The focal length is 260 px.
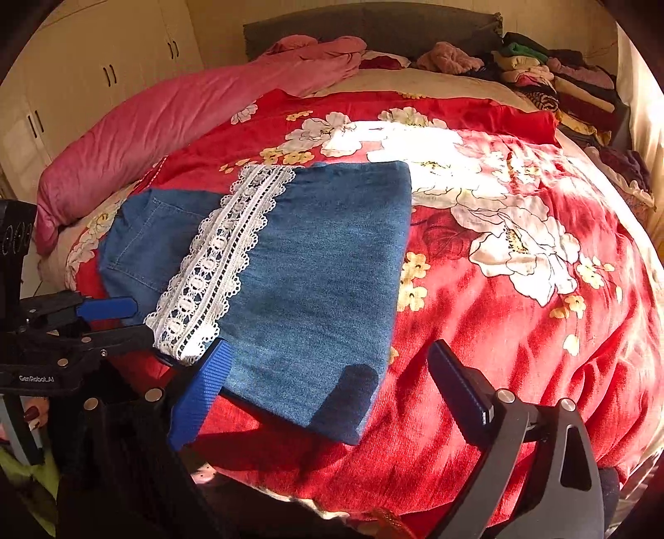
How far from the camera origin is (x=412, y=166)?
0.902ft

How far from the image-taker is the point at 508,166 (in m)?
0.272

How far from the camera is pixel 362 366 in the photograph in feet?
0.454

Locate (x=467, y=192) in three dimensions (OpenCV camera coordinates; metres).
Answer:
(0.146, -0.085, 0.231)

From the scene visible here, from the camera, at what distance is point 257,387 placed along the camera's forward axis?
0.139 metres

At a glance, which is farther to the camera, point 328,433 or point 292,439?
point 292,439

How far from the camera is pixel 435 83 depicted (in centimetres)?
79.2

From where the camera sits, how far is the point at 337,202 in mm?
207

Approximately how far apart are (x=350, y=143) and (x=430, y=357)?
12.09 inches

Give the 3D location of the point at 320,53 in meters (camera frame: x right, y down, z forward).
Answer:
(-0.049, -1.213, 1.019)

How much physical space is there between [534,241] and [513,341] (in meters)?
0.108

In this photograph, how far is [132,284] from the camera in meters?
0.192

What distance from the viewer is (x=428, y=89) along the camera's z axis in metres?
0.688

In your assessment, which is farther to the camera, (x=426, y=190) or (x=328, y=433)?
(x=426, y=190)

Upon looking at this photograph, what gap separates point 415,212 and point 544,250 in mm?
131

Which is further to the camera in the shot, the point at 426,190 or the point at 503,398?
the point at 426,190

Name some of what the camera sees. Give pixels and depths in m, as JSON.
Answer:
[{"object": "pink duvet", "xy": [174, 120], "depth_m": 0.454}]

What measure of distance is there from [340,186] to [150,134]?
1.769 ft
